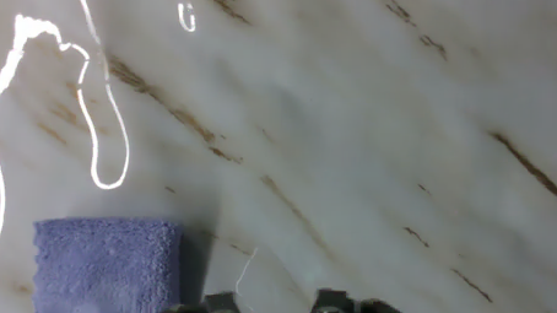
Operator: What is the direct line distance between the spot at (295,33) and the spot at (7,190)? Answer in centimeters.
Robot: 25.8 cm
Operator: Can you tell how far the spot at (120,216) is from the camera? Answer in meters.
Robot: 0.437 m
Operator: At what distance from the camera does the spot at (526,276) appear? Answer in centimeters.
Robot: 41.3 cm
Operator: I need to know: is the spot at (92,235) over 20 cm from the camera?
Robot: Yes
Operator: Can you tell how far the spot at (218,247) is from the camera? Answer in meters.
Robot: 0.432 m
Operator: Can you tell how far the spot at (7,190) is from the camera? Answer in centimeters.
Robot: 44.4 cm
